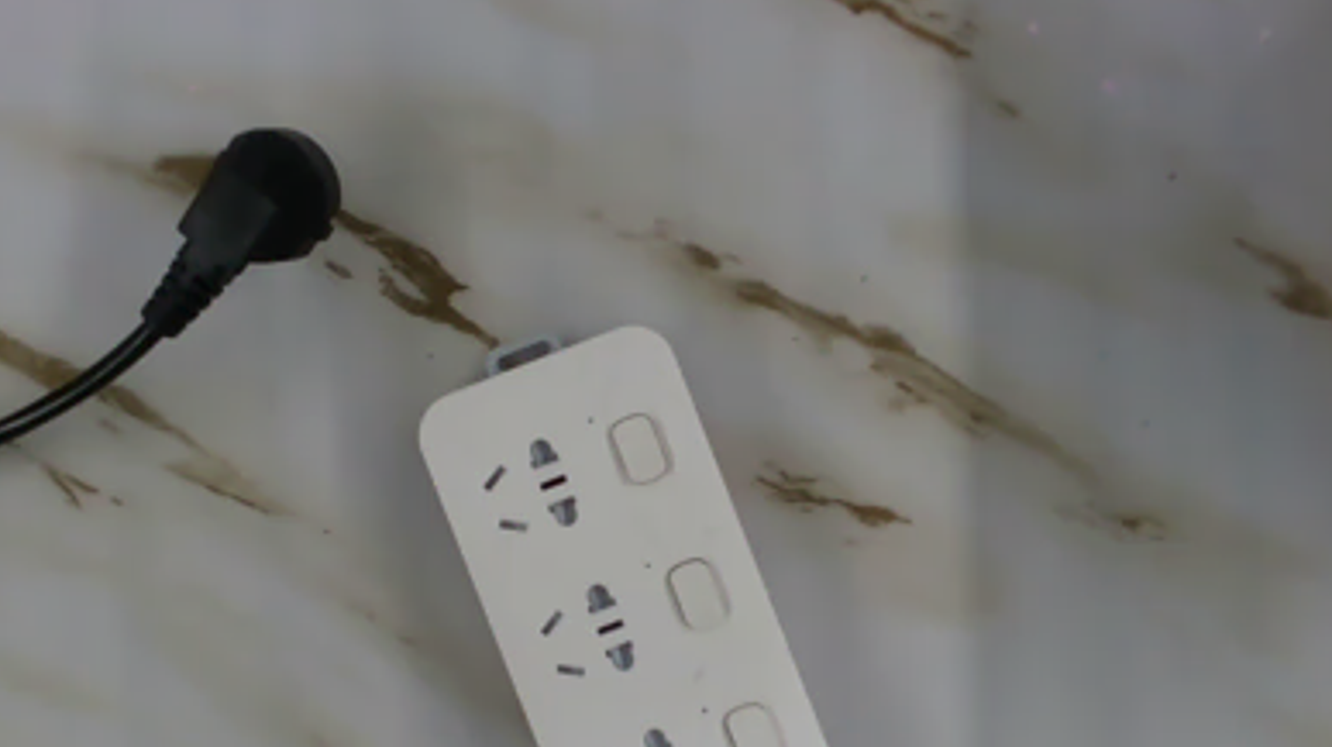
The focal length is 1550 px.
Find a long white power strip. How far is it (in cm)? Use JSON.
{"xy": [569, 449], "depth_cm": 41.5}
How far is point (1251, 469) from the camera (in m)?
0.447
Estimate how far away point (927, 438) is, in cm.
44.5
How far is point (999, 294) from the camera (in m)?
0.445
